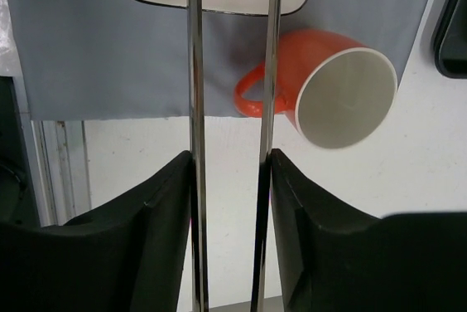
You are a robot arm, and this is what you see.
Judging by the image, how wide do you think the orange mug @ (x=336, y=84) is?
[A] 172mm
[B] 88mm
B
Depth reading at the orange mug @ (x=336, y=84)?
[A] 494mm
[B] 284mm
[C] 164mm
[D] 858mm
B
Let me know the depth of the black tray @ (x=463, y=55).
[A] 1491mm
[B] 2967mm
[C] 749mm
[D] 376mm
D
